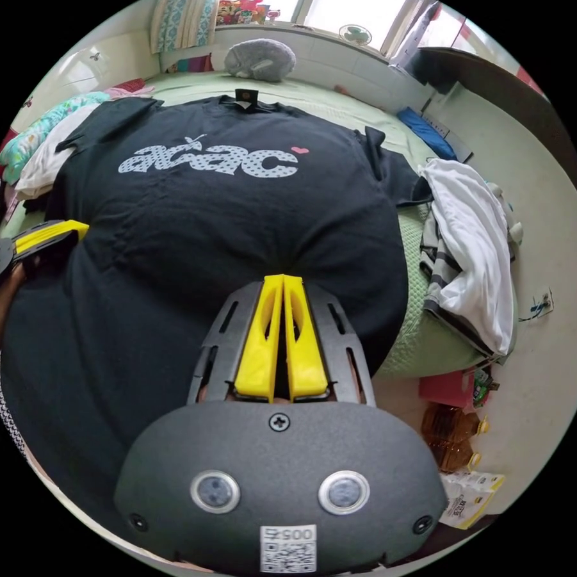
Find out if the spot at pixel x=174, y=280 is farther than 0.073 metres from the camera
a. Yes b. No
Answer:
a
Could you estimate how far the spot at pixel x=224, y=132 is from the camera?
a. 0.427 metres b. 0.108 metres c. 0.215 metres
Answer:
c
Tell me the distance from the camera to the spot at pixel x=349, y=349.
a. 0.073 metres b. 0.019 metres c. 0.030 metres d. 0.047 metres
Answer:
a
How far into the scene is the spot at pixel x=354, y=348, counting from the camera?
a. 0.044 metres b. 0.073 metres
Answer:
b
